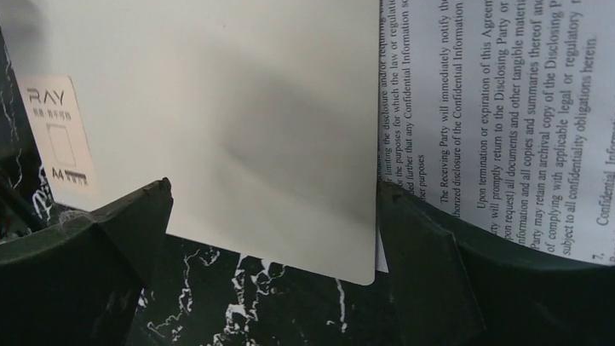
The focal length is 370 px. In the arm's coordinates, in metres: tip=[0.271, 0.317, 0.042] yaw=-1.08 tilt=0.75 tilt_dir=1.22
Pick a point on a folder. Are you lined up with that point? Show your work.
Folder: pixel (209, 66)
Spot straight below the gripper: (296, 171)
Error right in the picture ≈ -0.043 m
Error up in the picture ≈ 0.045 m
Picture right, in the arm's axes = (cos(yaw), sin(yaw)) = (cos(-1.08), sin(-1.08)) = (0.471, -0.882)
Picture up, in the arm's axes = (-sin(yaw), cos(yaw)) = (0.882, 0.471)
Move = error right × picture right + error up × picture up = -0.043 × (0.471, -0.882) + 0.045 × (0.882, 0.471) = (0.019, 0.059) m
New position = tip + move = (0.271, 0.317) + (0.019, 0.059) = (0.290, 0.376) m
Distance to move = √(0.019² + 0.059²) = 0.062 m
Lined up (within 0.02 m)? 0.062 ≥ 0.02, so no
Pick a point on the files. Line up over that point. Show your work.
Files: pixel (525, 66)
Spot straight below the gripper: (296, 171)
Error right in the picture ≈ 0.080 m
Error up in the picture ≈ 0.052 m
Picture right, in the arm's axes = (cos(yaw), sin(yaw)) = (cos(-1.08), sin(-1.08)) = (0.471, -0.882)
Picture up, in the arm's axes = (-sin(yaw), cos(yaw)) = (0.882, 0.471)
Move = error right × picture right + error up × picture up = 0.080 × (0.471, -0.882) + 0.052 × (0.882, 0.471) = (0.084, -0.046) m
New position = tip + move = (0.271, 0.317) + (0.084, -0.046) = (0.355, 0.271) m
Distance to move = √(0.084² + (-0.046)²) = 0.096 m
Lined up already (within 0.02 m)? 0.096 ≥ 0.02, so no
